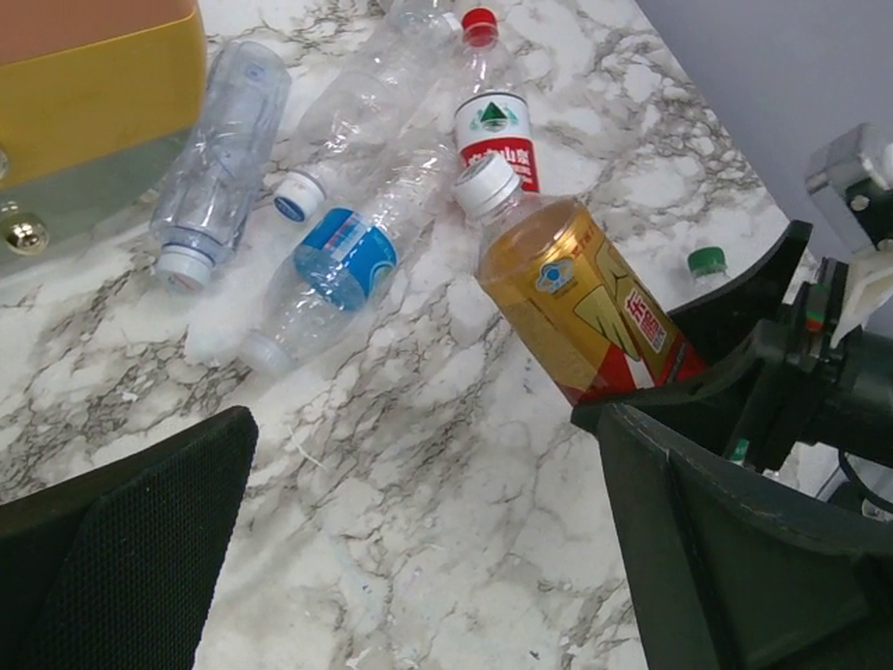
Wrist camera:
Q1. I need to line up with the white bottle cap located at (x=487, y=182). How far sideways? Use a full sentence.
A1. I need to move sideways to line up with the white bottle cap located at (x=487, y=182), and the move is 2.4 centimeters to the right.

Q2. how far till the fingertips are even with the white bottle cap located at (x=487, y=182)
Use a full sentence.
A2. Moving straight along its axis, the tool tip reaches the level of the white bottle cap located at (x=487, y=182) after 15.6 centimeters.

